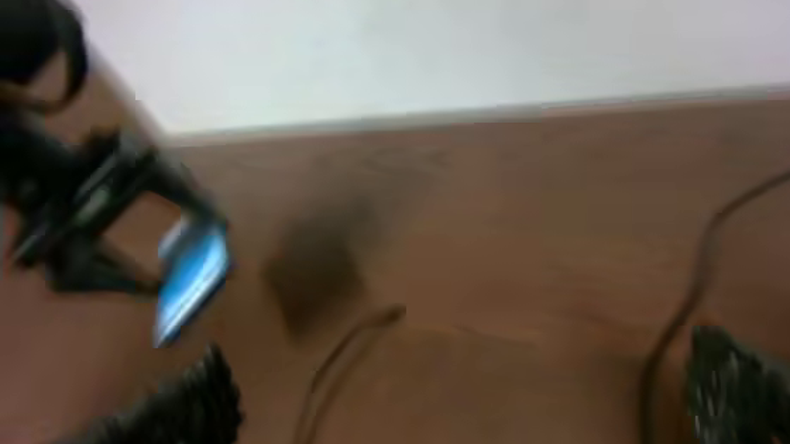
* **TCP to the phone seen at column 192, row 278 along tool axis (centimeters):** 22
* **the phone seen at column 192, row 278 lateral side:** left
